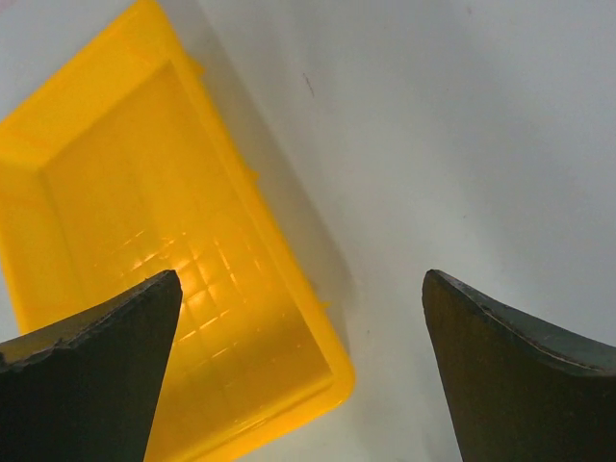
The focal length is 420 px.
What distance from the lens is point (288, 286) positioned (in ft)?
0.905

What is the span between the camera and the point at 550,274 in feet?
0.919

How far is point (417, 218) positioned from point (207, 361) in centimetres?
21.1

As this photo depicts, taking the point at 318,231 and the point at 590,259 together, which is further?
the point at 318,231

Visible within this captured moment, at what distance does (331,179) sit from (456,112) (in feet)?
0.358

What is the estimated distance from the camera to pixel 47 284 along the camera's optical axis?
38.5 centimetres

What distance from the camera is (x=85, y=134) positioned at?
0.442 m

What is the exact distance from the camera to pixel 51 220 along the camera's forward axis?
0.433 meters

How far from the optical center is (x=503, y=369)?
0.299 feet

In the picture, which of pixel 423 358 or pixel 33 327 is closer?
pixel 423 358

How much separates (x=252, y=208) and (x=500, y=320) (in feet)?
0.713

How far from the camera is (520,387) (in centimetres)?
8.4

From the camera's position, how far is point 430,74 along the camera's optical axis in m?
0.329

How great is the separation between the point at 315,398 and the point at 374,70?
25.9cm

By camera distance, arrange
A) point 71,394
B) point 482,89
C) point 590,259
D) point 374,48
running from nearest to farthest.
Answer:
1. point 71,394
2. point 590,259
3. point 482,89
4. point 374,48

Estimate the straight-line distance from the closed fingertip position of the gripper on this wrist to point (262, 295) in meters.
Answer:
0.203

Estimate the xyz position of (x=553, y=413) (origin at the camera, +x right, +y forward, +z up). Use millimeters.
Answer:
(44, 73, -32)

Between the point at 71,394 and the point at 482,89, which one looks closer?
the point at 71,394

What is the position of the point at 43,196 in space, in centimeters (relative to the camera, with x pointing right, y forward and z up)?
(-28.7, 44.2, 3.7)

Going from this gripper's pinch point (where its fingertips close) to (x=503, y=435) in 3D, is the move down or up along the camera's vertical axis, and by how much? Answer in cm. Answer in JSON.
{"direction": "down", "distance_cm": 2.7}

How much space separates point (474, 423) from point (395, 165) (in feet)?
0.800

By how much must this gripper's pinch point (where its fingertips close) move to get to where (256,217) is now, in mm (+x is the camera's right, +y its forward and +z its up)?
(-34, 143, 28)

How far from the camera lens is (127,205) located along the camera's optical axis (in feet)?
1.339

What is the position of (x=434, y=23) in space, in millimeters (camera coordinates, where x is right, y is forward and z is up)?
(102, 335, 168)

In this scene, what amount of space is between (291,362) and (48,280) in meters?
0.249

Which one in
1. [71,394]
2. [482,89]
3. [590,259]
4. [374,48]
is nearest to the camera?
[71,394]

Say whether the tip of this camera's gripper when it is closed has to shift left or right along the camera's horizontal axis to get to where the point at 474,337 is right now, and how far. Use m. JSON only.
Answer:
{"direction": "right", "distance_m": 0.045}
